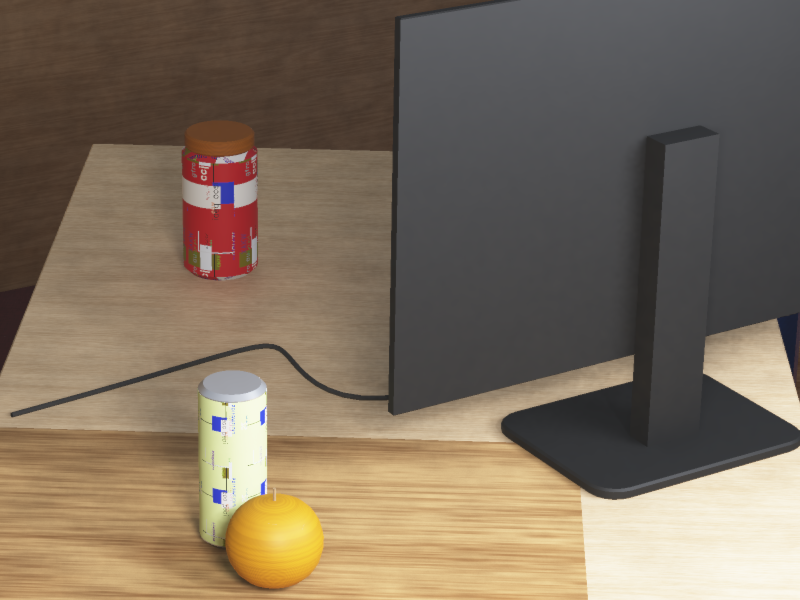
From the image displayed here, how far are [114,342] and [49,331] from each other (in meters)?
0.067

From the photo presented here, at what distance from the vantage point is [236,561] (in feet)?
6.426

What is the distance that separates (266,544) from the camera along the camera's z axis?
6.375 ft

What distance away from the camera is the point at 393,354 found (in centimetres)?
205.1

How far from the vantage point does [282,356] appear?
2.380m

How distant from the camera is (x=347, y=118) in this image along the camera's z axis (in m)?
5.177

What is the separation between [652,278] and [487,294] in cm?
15.2

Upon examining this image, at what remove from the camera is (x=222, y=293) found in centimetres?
251.3

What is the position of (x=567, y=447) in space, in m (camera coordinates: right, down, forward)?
(0.141, 0.124, 2.194)

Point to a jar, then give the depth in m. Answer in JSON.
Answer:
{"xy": [220, 200], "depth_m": 2.504}

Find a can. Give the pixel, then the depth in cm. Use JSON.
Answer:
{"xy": [230, 448], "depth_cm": 199.8}

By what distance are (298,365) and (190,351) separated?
107 mm

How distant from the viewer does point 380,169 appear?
2841 millimetres

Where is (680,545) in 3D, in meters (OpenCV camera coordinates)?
(0.222, 0.194, 2.059)

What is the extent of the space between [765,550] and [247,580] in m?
0.413

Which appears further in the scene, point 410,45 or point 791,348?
point 791,348

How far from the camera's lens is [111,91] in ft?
15.999

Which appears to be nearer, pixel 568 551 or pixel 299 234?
pixel 568 551

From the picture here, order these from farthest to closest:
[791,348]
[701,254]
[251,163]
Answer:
[791,348]
[251,163]
[701,254]
